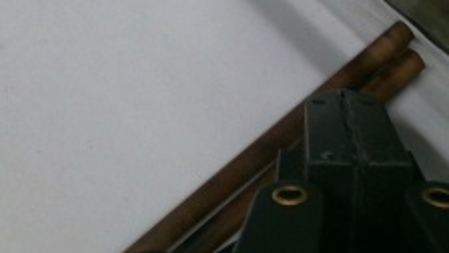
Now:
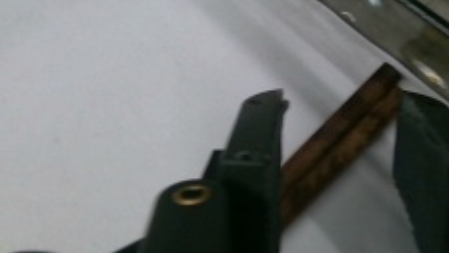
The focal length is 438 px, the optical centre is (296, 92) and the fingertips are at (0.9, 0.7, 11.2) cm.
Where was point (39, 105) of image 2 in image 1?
out of view
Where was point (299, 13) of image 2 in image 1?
out of view
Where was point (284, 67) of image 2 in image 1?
out of view
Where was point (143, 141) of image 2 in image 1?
[94, 50]
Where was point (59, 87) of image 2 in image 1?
out of view
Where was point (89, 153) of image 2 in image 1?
[36, 61]
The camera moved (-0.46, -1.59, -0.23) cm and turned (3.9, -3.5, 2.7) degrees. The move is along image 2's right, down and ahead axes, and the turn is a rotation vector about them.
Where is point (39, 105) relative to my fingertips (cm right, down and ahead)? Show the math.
Match in image 1: out of view, so can't triangulate
Estimated depth ≈ 14.4 cm
Right of the camera = (x - centre x) * depth / focal length = (39 - 296) * 14.4 / 438 = -8.4 cm
Down from the camera = (y - centre y) * depth / focal length = (105 - 92) * 14.4 / 438 = 0.4 cm
Offset = (right, down, depth) - fingertips = (-8.4, 0.4, 14.4) - (0.9, 0.7, 11.2) = (-9.3, -0.3, 3.2) cm
Between the fingers? no
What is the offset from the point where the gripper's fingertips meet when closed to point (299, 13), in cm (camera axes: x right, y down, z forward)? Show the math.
Match in image 1: out of view, so can't triangulate
Estimated depth ≈ 14.6 cm
Right of the camera = (x - centre x) * depth / focal length = (299 - 296) * 14.6 / 438 = 0.1 cm
Down from the camera = (y - centre y) * depth / focal length = (13 - 92) * 14.6 / 438 = -2.6 cm
Offset = (right, down, depth) - fingertips = (0.1, -2.6, 14.6) - (0.9, 0.7, 11.2) = (-0.8, -3.3, 3.4) cm
Between the fingers? no
